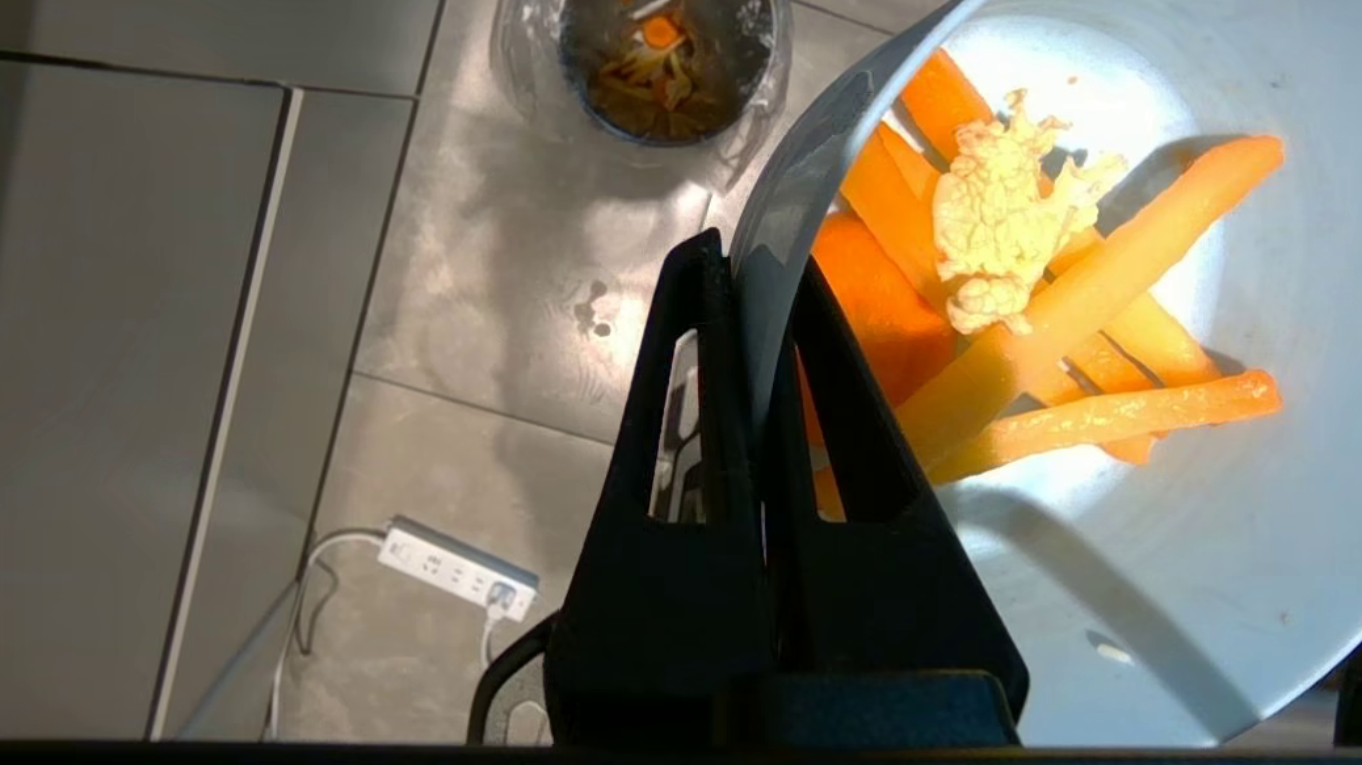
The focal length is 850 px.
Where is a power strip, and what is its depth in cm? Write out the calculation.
Position in the image: (421, 553)
Opposite edges: (385, 537), (532, 601)
Span in the image = sqrt((532 - 385)**2 + (601 - 537)**2) = 160 px
Actual span ~ 20.8 cm
Distance = focal length * actual span / span in the image = 850 * 20.8 / 160 = 110.5 cm
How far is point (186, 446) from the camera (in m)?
0.591
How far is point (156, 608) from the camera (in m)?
0.624
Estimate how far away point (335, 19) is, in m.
0.631
